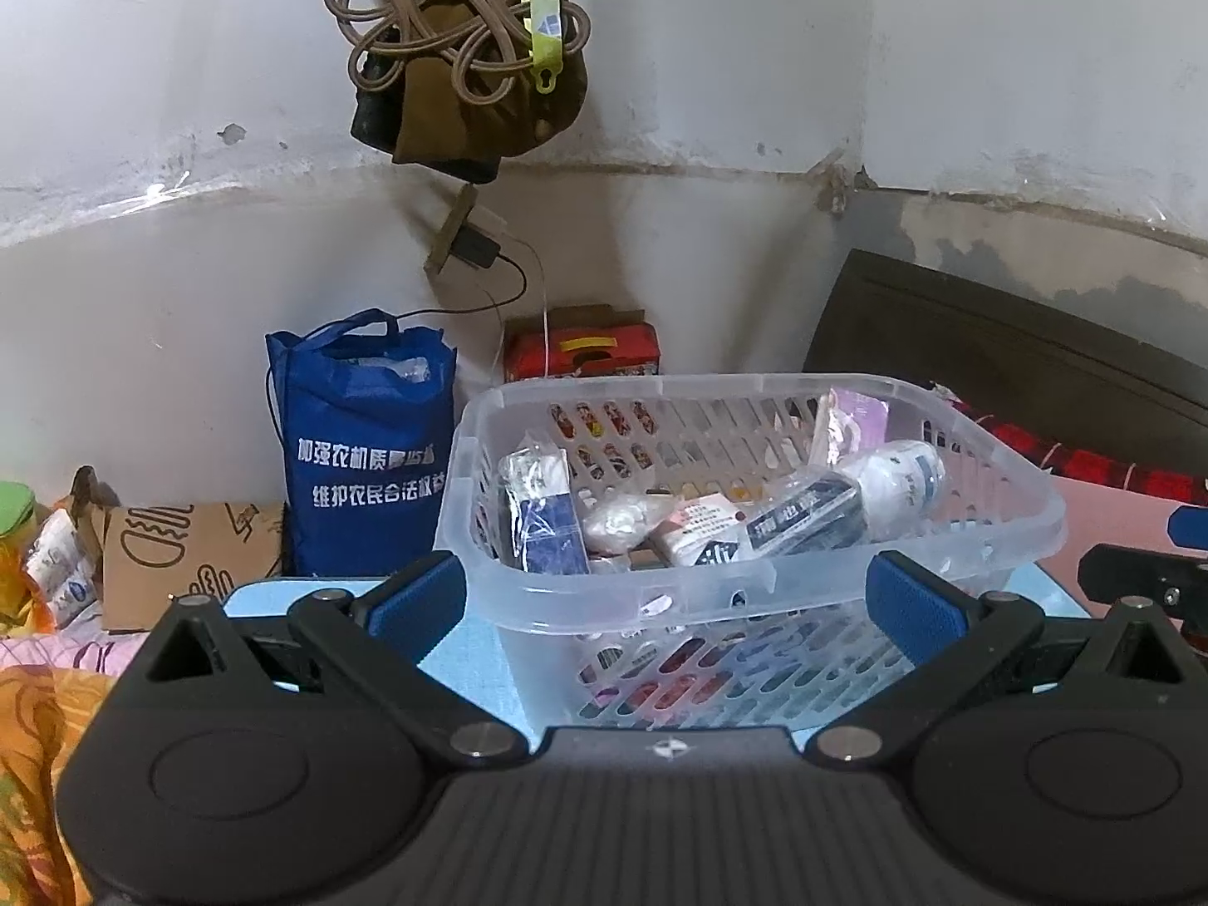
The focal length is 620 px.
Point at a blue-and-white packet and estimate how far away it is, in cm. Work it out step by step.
Position in the image: (545, 511)
Endpoints: (509, 518), (574, 505)
Apparent span = √((574 - 509)² + (518 - 505)²) = 66 px
Real span ≈ 3.2 cm
Depth = focal length × real span / apparent span = 620 × 3.2 / 66 = 30.1 cm
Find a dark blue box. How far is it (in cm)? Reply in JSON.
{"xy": [802, 519], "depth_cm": 22.3}
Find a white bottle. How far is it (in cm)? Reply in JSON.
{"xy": [902, 482], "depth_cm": 31.2}
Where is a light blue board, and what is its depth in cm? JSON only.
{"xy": [258, 598], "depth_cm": 33.4}
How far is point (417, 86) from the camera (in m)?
0.56
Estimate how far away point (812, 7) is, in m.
1.05
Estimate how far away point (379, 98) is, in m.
0.56
